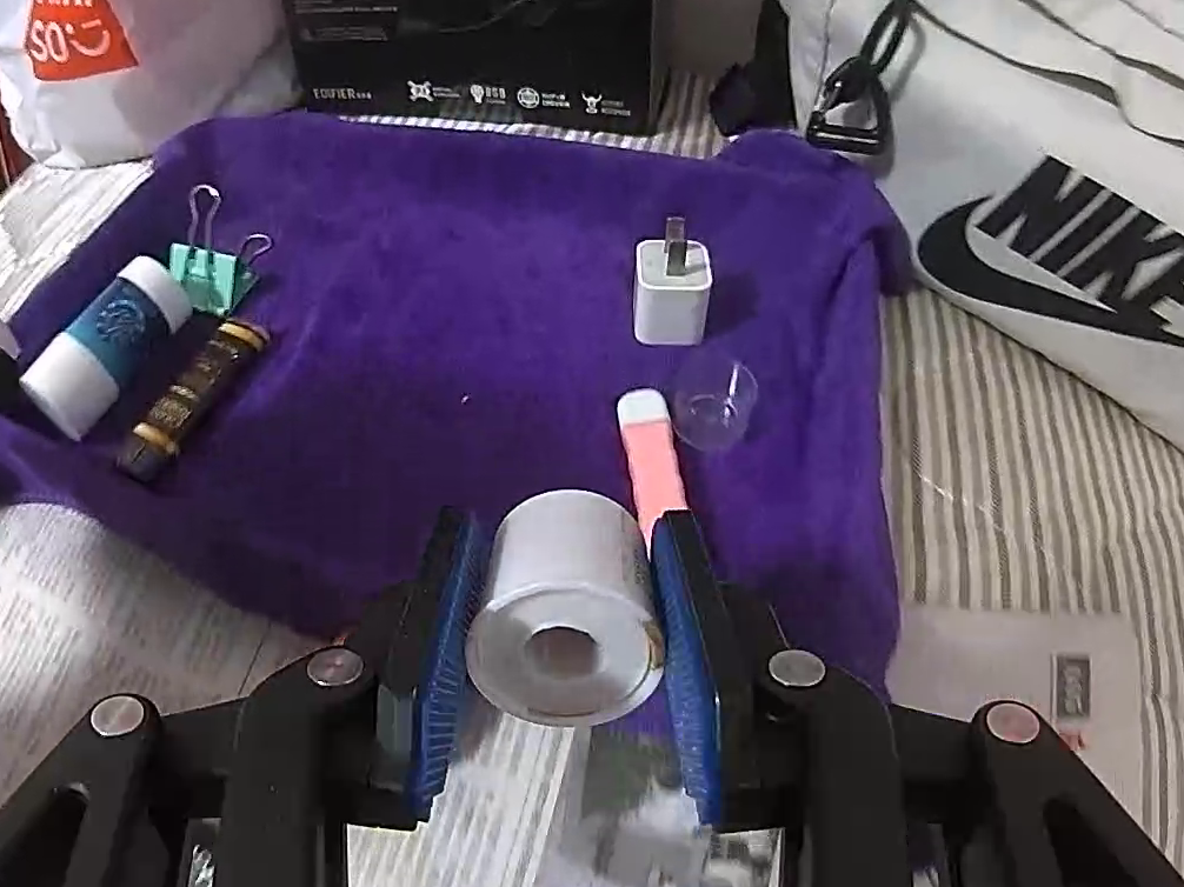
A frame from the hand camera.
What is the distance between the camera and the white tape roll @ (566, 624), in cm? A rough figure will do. 10 cm
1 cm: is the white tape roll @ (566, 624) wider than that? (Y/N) Y
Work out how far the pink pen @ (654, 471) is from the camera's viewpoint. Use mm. 215 mm
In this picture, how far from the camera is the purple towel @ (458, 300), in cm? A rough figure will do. 29 cm
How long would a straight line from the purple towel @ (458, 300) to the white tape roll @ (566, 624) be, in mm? 201 mm
